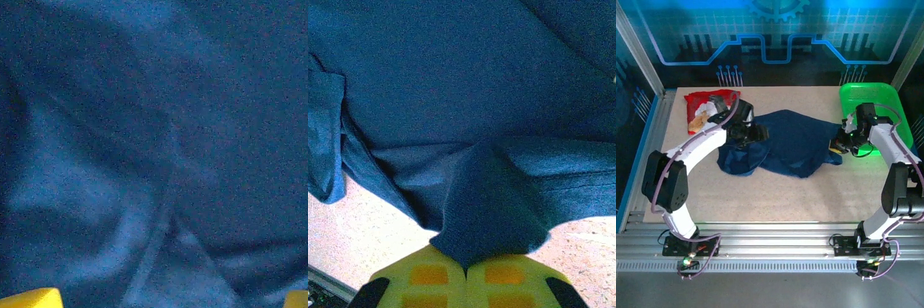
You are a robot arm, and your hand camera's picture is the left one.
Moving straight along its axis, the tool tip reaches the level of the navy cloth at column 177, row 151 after 13.7 centimeters.
